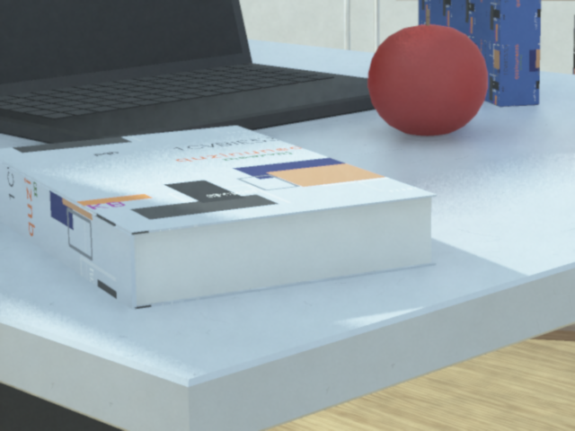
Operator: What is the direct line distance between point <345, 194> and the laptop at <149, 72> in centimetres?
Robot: 57.5 cm
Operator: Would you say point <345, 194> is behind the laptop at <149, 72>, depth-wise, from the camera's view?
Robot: no
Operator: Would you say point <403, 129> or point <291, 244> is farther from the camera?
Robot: point <403, 129>
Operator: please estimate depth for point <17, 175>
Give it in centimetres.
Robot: 82.2 cm
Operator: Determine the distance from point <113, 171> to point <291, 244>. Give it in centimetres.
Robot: 13.1 cm
